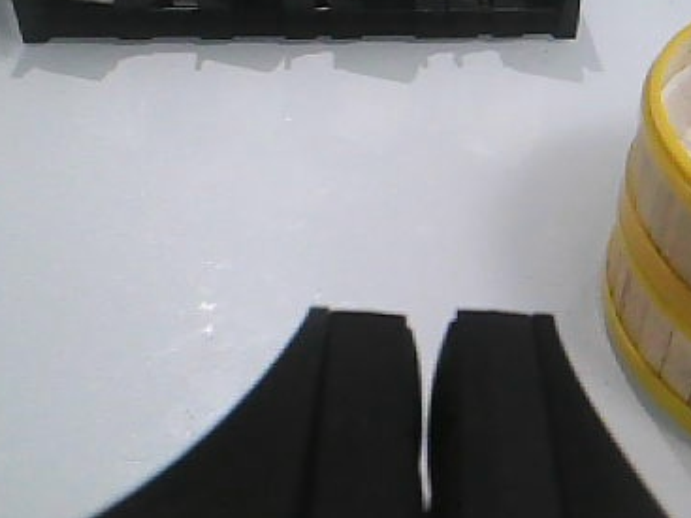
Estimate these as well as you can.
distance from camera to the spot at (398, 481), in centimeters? 8.7 centimetres
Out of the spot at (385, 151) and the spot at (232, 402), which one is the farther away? the spot at (385, 151)
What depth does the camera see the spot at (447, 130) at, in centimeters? 59.5 centimetres
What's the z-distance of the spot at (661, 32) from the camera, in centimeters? 67.0 centimetres
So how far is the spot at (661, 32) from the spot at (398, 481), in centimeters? 65.6 centimetres
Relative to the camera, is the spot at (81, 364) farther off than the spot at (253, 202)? no
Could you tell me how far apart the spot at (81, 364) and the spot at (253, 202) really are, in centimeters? 13.6 centimetres
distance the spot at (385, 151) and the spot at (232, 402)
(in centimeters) 20.6 centimetres
